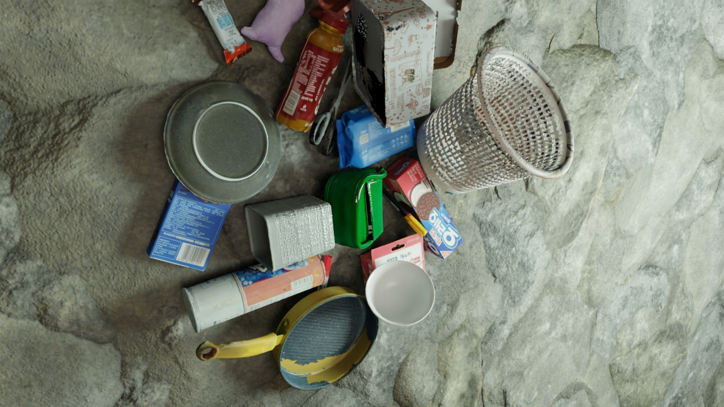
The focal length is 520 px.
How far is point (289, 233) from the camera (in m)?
0.771
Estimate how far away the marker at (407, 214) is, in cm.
93.1
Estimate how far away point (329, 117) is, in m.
0.814
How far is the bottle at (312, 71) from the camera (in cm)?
75.8
